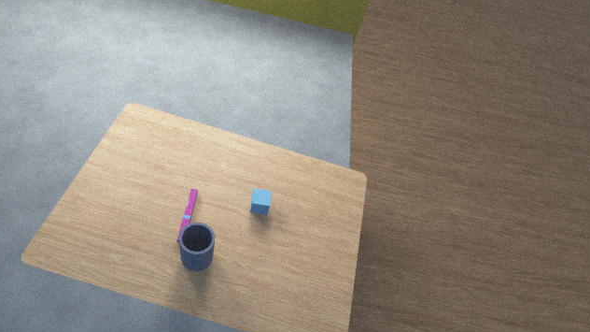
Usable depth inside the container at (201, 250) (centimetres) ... 7.1
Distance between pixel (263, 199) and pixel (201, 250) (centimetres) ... 15.4
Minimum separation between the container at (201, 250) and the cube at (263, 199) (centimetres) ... 11.0
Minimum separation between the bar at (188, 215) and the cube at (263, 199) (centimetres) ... 10.9
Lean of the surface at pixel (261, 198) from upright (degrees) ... 90
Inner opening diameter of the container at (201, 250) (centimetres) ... 4.9
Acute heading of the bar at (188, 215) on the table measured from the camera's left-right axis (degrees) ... 86
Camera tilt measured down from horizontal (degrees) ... 50
